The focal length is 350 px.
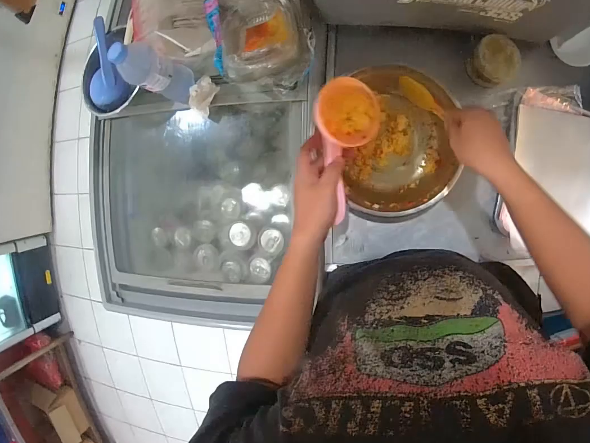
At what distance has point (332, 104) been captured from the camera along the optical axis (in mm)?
461

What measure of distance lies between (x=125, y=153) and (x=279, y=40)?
501mm

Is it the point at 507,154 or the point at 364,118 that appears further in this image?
the point at 364,118

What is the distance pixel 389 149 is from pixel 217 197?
0.482m

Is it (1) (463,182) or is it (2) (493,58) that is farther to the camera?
(1) (463,182)

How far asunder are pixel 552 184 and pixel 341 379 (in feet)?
1.853

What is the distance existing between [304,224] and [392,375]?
0.823ft

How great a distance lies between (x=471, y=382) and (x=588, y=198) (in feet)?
1.881

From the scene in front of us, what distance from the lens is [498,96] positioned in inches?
21.17

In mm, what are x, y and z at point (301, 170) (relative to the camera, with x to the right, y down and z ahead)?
(8, -71, 485)

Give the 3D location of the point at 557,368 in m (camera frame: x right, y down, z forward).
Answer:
(0.187, 0.118, 0.188)

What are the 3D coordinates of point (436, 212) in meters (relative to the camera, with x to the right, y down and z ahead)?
(0.265, -0.015, 0.614)

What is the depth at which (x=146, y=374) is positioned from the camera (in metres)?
1.852

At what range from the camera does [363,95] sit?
0.469 metres

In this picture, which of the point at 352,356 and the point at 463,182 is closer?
the point at 352,356

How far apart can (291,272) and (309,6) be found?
17.05 inches

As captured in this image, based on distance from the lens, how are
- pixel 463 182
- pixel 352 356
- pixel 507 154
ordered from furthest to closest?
pixel 463 182, pixel 507 154, pixel 352 356

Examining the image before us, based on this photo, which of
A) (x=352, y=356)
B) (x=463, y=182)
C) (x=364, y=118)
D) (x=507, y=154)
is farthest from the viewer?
(x=463, y=182)

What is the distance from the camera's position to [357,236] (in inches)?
24.97

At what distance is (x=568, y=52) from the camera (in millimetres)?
485

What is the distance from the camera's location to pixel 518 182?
33.8cm

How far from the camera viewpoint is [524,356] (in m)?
0.208

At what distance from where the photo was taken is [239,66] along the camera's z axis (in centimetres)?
54.1
